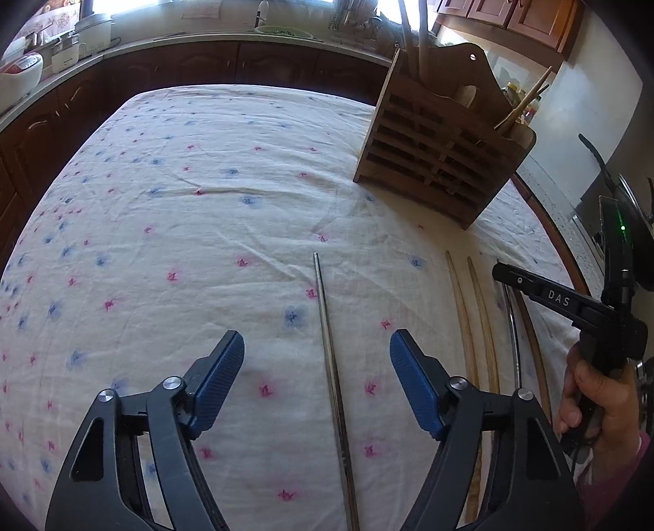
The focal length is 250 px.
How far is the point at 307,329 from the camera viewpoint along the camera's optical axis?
0.14 metres

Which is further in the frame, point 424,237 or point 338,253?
point 424,237

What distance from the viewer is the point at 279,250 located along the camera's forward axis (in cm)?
16.8

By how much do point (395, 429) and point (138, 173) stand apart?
28.2 centimetres

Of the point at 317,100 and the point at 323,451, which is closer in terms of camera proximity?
the point at 323,451

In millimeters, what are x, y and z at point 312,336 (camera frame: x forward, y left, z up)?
(140, 1, -39)

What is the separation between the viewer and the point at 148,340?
113mm

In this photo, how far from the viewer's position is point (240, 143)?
23.4cm

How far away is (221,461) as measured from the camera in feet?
0.29

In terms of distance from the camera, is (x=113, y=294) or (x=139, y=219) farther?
(x=139, y=219)

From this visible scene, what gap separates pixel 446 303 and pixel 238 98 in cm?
38.3

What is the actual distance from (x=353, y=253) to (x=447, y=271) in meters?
0.09

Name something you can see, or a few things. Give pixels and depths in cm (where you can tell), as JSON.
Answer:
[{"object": "metal chopstick", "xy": [331, 368], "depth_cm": 13.1}, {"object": "wooden slatted utensil holder", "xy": [444, 151], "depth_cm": 18.8}, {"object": "dark pan", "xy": [605, 172]}]

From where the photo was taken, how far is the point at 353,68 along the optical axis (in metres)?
0.89

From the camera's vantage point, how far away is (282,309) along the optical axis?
145 mm

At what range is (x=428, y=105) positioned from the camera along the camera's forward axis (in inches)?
6.27

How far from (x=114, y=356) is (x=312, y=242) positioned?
15.0 cm

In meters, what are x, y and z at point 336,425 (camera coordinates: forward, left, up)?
(0.113, -0.011, -0.082)
